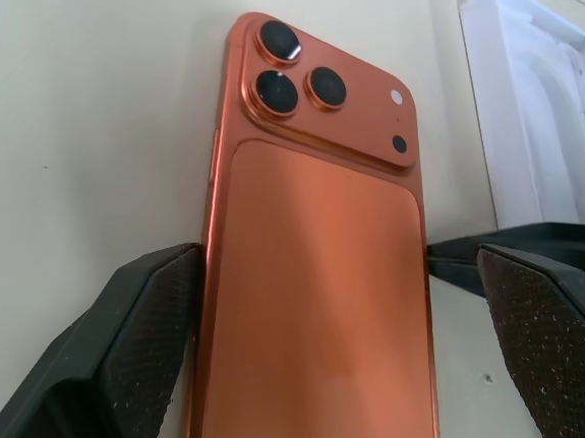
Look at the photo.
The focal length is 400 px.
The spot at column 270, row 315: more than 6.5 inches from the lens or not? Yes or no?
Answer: no
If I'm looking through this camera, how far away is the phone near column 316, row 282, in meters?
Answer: 0.108 meters
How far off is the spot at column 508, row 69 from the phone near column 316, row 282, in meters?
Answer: 0.145 meters
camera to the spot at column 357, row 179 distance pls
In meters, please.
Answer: 0.125 meters
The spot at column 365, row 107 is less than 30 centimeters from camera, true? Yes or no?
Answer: yes
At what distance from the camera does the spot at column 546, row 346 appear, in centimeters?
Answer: 7.1 centimeters
